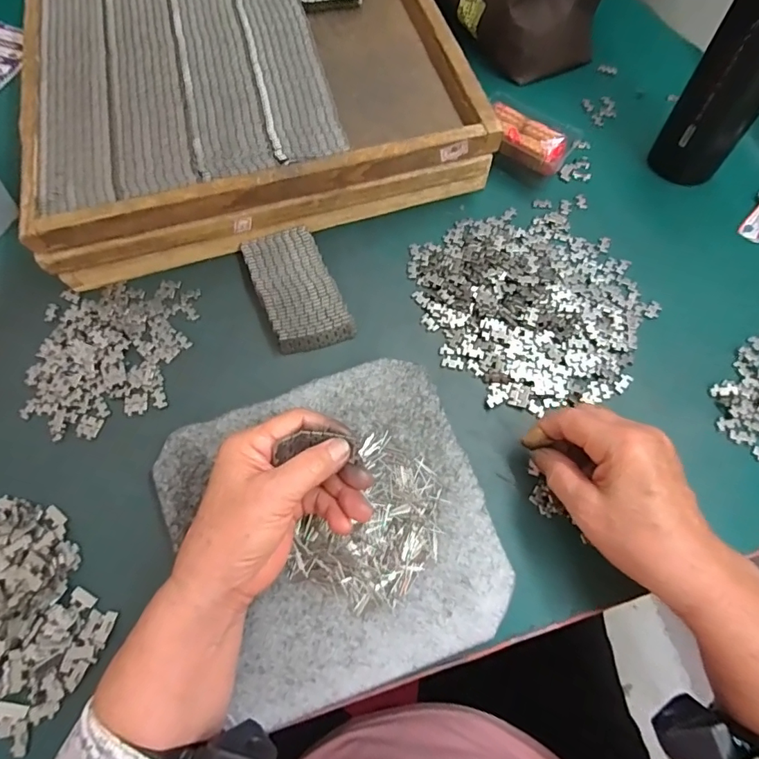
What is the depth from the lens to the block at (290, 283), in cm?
42.5
